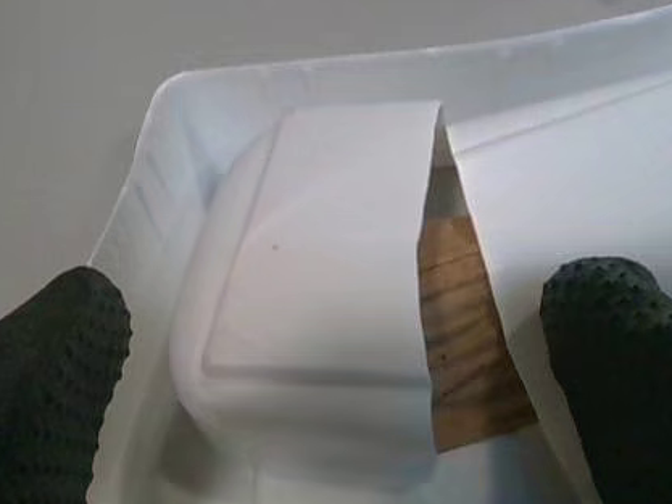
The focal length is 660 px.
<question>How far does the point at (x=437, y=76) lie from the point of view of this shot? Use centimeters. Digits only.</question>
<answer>13.1</answer>
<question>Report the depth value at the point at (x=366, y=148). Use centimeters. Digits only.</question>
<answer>11.7</answer>
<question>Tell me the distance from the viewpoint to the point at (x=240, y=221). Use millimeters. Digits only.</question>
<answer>109</answer>
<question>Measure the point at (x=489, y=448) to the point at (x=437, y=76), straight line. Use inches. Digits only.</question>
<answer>2.8</answer>
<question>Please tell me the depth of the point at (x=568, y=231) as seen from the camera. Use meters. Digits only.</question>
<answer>0.113</answer>
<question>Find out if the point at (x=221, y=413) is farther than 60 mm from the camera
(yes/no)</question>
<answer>Yes.</answer>
